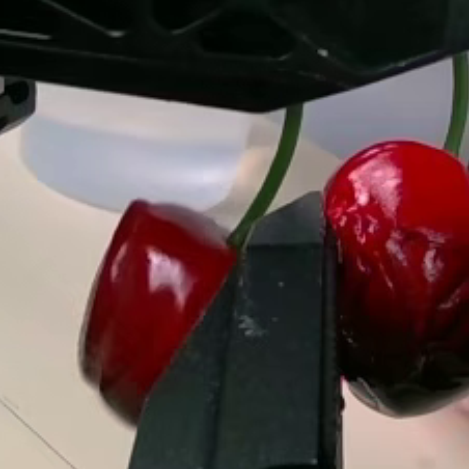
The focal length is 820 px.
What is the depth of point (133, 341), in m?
0.112
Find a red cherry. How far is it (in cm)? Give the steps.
Location: (411, 221)
Endpoints: (406, 142), (433, 408)
Apparent size = √((433 - 406)² + (408 - 142)²) = 267 px
True size ≈ 2.9 cm
Distance = focal length × true size / apparent size = 820 × 2.9 / 267 = 8.9 cm
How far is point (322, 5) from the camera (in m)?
0.092
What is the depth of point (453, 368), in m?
0.087
